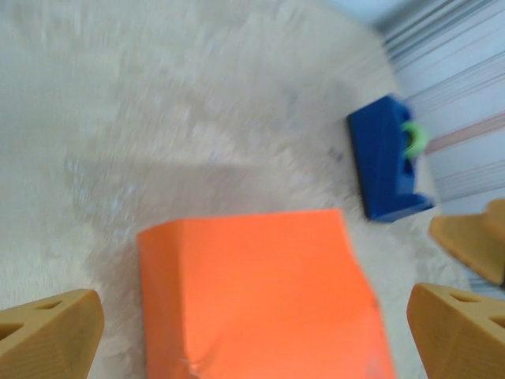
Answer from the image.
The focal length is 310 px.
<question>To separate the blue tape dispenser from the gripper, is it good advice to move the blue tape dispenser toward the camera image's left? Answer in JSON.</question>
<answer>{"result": "no"}</answer>
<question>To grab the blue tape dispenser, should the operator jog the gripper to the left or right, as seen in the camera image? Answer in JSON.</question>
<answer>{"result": "right"}</answer>
